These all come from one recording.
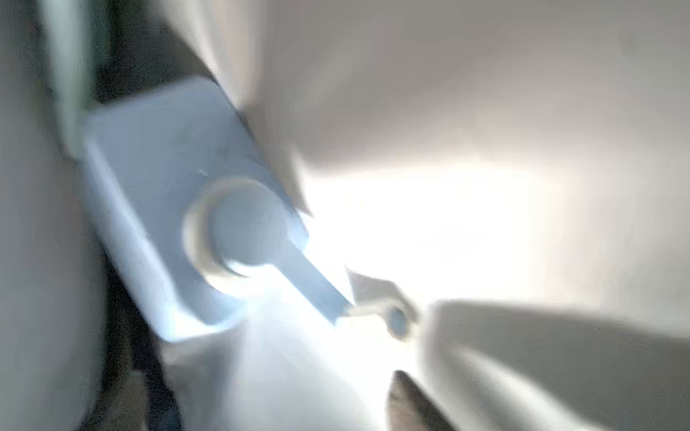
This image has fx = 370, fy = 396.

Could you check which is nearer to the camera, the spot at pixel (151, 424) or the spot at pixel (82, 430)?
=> The spot at pixel (82, 430)
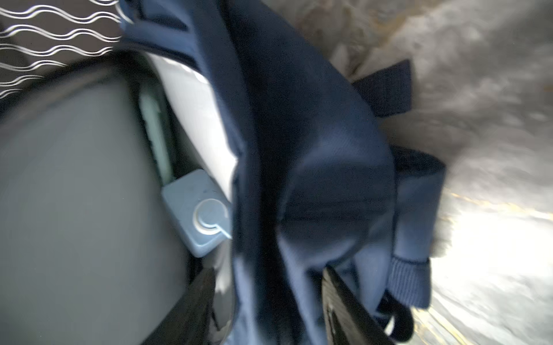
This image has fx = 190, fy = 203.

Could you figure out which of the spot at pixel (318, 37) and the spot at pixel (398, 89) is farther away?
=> The spot at pixel (318, 37)
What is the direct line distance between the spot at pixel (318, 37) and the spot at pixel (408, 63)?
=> 6 cm
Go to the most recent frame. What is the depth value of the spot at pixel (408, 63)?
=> 9 cm
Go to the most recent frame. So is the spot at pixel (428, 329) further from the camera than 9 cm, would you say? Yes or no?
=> Yes
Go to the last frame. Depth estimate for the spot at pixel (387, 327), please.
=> 12 cm
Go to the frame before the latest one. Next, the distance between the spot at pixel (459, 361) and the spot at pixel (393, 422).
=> 2 cm
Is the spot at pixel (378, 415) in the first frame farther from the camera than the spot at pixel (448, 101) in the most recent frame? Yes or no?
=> Yes
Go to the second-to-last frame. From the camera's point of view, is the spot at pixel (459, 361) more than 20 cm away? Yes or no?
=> No
